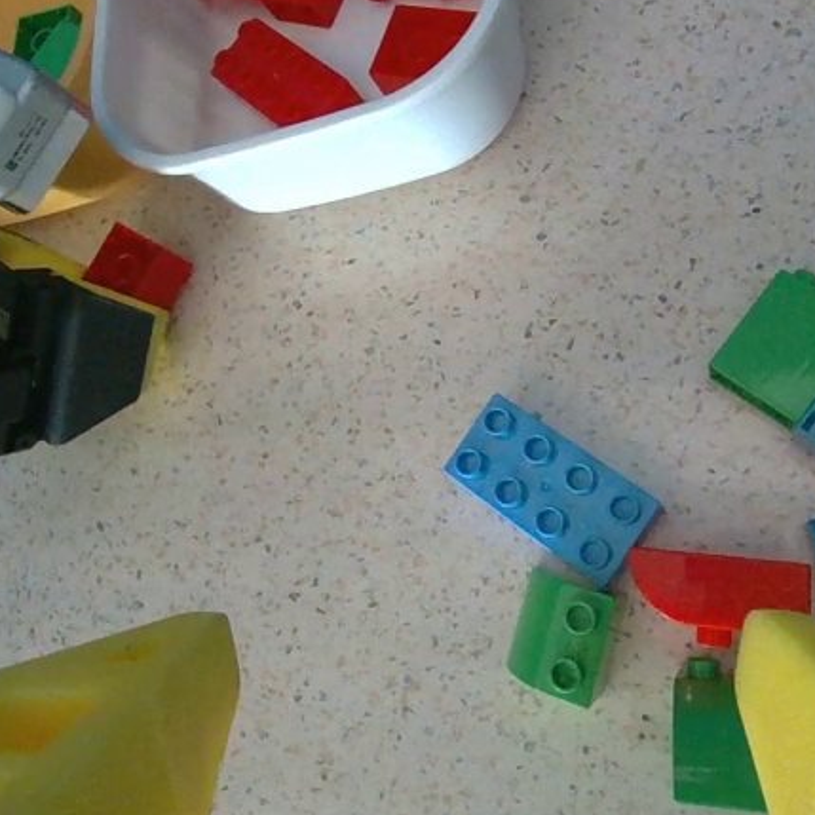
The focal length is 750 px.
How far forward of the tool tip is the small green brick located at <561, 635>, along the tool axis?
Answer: Close to 3.5 in.
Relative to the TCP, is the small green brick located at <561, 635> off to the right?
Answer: Yep
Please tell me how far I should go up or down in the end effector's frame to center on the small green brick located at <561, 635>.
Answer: The gripper should go 3.5 in down.
